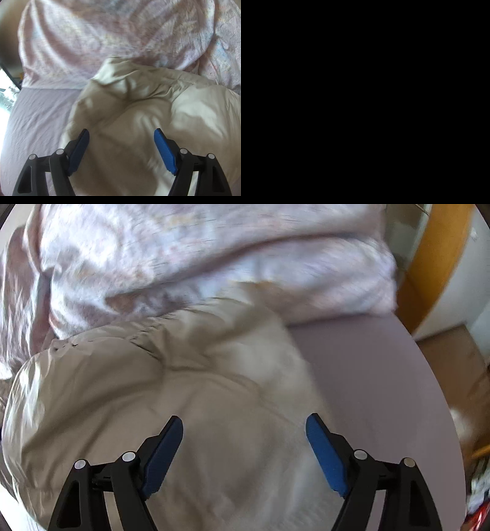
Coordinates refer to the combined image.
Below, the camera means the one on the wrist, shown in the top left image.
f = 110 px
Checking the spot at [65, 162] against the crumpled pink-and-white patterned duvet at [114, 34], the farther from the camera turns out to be the crumpled pink-and-white patterned duvet at [114, 34].
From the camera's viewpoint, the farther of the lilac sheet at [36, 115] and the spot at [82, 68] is the spot at [82, 68].
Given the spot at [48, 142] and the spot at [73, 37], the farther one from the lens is the spot at [73, 37].
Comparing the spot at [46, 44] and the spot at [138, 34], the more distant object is the spot at [46, 44].
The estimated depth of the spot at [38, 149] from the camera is 13.5 cm.
